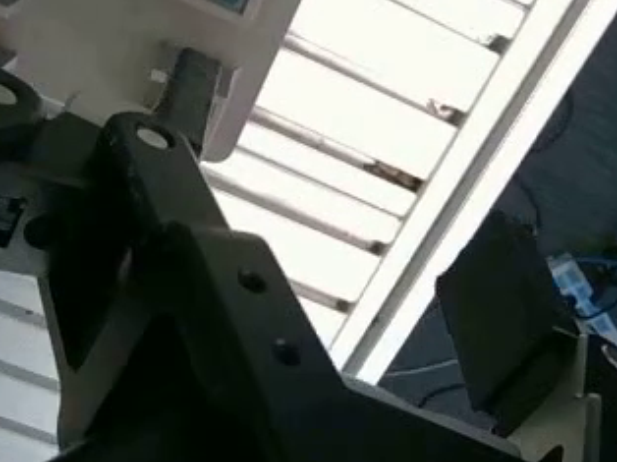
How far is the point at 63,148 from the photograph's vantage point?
107 millimetres

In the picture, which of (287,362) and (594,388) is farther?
(594,388)

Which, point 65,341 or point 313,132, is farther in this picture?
point 313,132

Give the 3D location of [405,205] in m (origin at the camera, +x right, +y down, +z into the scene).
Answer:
(0.049, -0.013, 0.395)

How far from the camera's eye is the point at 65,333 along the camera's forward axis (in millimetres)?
106

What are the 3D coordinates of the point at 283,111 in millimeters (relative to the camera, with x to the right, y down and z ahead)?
(-12, -57, 369)

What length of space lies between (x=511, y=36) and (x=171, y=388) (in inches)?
12.28

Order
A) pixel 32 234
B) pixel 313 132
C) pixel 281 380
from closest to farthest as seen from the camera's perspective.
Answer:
pixel 281 380 < pixel 32 234 < pixel 313 132

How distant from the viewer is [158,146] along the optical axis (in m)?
0.111

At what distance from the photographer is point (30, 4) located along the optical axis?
13.25 inches

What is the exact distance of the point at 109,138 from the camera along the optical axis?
0.109m

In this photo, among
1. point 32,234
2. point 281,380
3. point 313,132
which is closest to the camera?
point 281,380

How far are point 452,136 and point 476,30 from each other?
53mm

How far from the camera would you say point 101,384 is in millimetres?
97

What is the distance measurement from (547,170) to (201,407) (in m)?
1.280

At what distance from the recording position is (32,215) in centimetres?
10.1

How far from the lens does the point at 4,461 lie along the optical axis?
470 millimetres

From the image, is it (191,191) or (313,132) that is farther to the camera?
(313,132)

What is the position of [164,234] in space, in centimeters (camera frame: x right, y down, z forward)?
(-1.7, 0.0, 9.2)

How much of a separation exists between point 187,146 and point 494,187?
295 mm

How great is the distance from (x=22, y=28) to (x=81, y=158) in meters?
0.265

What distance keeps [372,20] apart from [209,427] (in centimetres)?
30.0

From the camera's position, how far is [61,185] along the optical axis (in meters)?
0.101
